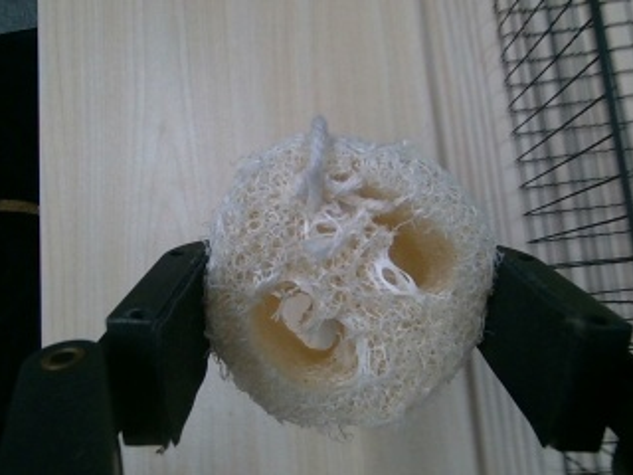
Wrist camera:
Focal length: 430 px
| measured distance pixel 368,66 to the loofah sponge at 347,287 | 0.17 m |
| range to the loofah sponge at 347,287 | 0.08 m |
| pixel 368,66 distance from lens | 0.22 m |
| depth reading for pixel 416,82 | 0.22 m |
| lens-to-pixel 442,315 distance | 0.08 m |
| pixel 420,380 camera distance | 0.08 m |
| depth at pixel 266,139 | 0.22 m |
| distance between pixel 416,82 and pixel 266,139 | 0.08 m |
